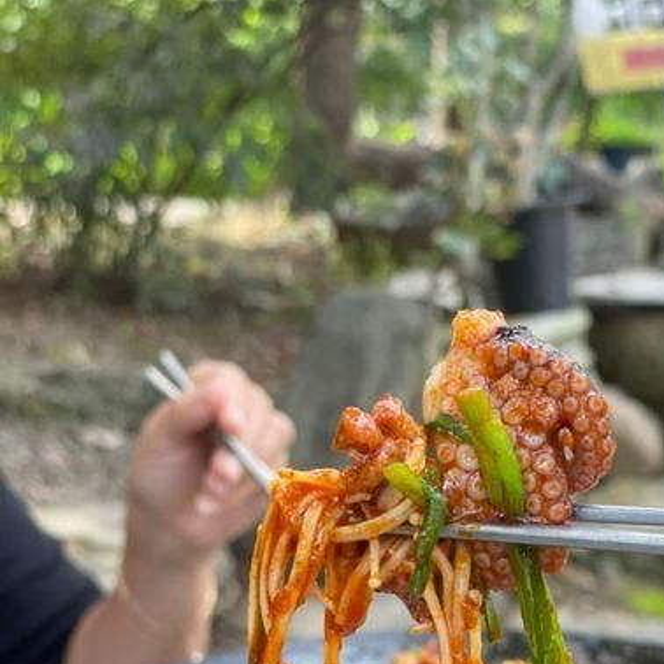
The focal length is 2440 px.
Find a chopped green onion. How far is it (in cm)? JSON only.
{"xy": [527, 578], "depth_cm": 54.7}
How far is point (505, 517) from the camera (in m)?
0.54
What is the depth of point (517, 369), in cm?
54.3
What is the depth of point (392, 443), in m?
0.55
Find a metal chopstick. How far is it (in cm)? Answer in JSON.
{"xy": [626, 541], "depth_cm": 49.4}
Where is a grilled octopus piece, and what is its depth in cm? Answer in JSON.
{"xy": [533, 427], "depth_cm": 54.3}
